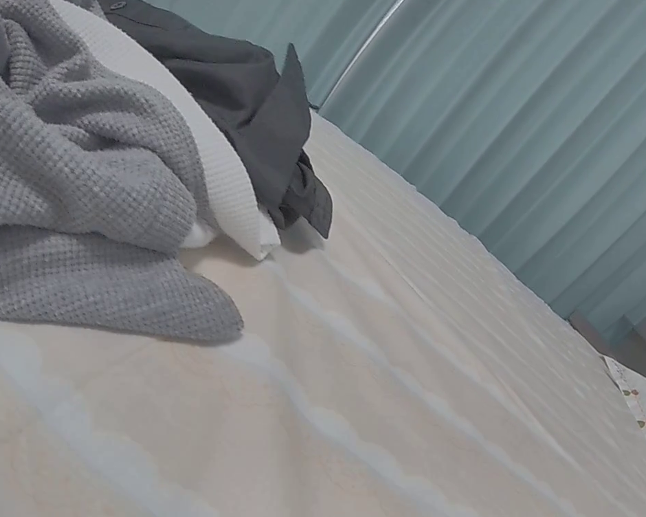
Between pixel <598, 174> and pixel <106, 450>, the more distant from the lens is pixel <598, 174>.
The camera sees pixel <215, 222> at a depth of 19.8cm.
Comparing pixel <504, 81> and pixel <354, 482>, the more distant object is pixel <504, 81>.
Measured point to point, pixel <395, 84> and pixel <215, 222> are 122.3cm apart.
Pixel <328, 104> lies at roughly 130.9cm from the camera.
